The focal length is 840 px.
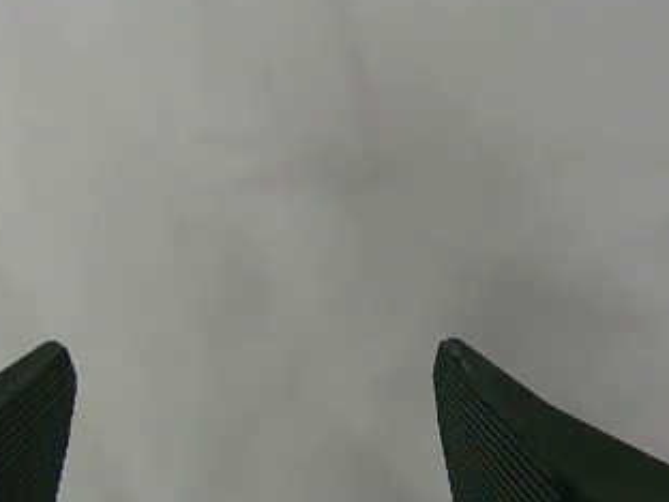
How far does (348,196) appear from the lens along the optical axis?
256 millimetres

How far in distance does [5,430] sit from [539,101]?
17.7 centimetres

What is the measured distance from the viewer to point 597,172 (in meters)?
0.237

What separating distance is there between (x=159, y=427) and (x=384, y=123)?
0.123 m

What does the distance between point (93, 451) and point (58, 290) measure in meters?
0.057

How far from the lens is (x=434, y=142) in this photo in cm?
24.8

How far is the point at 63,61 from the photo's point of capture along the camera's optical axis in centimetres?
28.5

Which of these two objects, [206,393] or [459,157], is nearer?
[459,157]

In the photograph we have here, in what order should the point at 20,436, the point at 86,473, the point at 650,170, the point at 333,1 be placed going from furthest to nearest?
the point at 86,473
the point at 333,1
the point at 650,170
the point at 20,436

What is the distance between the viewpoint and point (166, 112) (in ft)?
0.897

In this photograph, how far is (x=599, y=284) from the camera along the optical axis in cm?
23.7

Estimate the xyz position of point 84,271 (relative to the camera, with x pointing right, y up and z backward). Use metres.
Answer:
(-0.086, -0.007, -0.284)

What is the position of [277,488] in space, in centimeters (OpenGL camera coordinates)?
(-1.8, -7.5, -26.4)

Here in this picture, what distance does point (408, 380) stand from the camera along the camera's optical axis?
252 millimetres

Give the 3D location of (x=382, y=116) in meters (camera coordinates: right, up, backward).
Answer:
(0.014, 0.040, -0.253)

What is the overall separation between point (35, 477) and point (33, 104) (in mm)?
196

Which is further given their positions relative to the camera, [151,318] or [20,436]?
[151,318]

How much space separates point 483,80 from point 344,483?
12.7 centimetres

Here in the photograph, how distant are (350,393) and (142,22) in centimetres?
13.9

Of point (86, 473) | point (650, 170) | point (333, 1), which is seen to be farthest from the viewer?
point (86, 473)

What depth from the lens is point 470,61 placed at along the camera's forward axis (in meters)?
0.245

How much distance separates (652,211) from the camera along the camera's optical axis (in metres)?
0.233

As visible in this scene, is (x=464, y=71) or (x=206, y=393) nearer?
(x=464, y=71)
